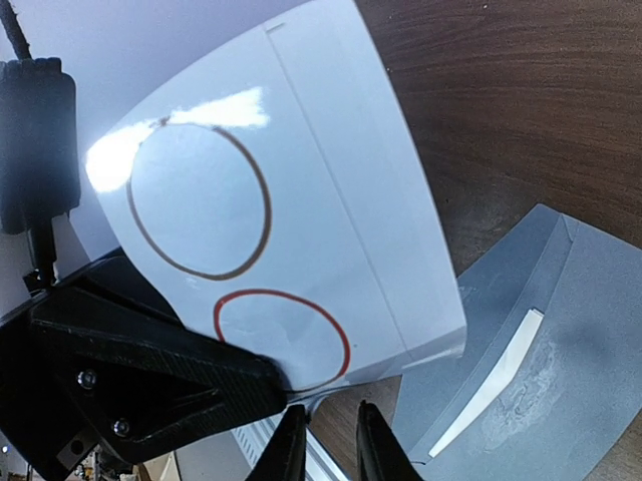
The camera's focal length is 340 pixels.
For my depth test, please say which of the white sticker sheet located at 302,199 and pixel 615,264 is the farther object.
Pixel 615,264.
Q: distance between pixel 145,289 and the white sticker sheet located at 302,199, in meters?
0.063 meters.
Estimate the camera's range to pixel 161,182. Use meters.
0.061 meters.
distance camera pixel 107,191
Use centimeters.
6.3 centimeters.
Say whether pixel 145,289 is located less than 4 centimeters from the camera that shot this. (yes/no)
No.
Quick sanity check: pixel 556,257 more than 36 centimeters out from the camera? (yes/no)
No.
